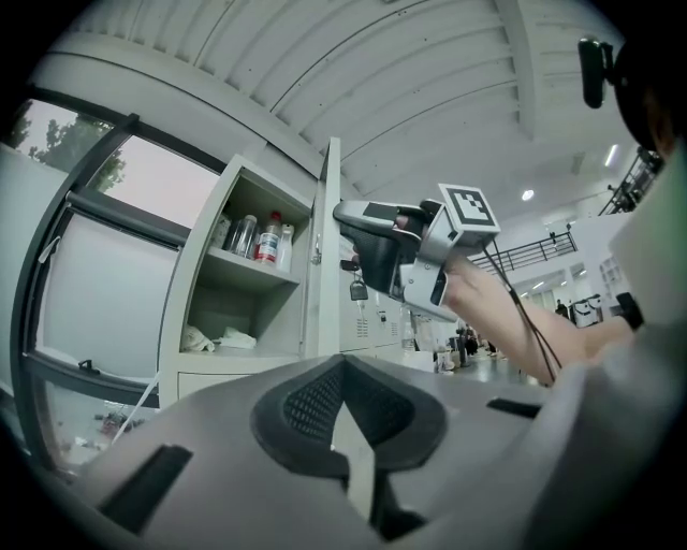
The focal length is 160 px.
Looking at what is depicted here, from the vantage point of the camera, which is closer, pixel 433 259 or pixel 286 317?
pixel 433 259

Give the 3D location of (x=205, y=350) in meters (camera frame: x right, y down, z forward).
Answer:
(-0.264, 0.146, 0.241)

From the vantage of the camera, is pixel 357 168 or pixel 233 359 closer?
pixel 233 359

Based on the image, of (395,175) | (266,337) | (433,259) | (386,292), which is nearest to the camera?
(433,259)

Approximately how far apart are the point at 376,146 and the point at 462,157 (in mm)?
811

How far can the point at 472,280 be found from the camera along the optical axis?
0.16 meters

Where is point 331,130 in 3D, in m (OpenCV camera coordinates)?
(-0.095, -1.182, 1.069)

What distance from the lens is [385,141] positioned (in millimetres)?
1135

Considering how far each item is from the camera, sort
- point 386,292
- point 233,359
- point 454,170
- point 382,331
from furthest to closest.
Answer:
point 454,170 → point 382,331 → point 233,359 → point 386,292

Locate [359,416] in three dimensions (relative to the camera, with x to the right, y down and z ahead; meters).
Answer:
(0.010, 0.091, 0.085)

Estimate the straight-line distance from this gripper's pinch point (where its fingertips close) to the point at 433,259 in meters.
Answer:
0.11

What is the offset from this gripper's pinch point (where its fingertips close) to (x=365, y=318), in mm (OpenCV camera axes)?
(76, 107, 475)

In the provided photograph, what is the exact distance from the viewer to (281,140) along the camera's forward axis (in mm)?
958

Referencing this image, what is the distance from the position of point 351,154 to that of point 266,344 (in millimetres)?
1575

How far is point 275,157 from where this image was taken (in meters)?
1.02

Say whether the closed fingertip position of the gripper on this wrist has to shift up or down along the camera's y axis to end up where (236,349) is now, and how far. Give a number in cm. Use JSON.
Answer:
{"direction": "down", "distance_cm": 13.7}

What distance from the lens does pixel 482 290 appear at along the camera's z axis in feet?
0.51

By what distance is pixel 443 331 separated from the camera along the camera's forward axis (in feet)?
15.97

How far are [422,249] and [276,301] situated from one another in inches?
19.40

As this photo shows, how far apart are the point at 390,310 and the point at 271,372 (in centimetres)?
75.5

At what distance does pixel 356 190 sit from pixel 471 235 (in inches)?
69.08

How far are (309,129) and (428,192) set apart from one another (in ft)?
3.80

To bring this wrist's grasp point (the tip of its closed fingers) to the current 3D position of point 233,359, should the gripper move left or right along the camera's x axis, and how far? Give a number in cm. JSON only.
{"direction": "left", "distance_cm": 19.9}

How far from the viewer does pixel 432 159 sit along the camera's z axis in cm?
122.1

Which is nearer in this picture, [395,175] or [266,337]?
[266,337]

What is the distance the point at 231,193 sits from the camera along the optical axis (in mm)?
376

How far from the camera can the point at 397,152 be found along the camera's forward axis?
1218 mm
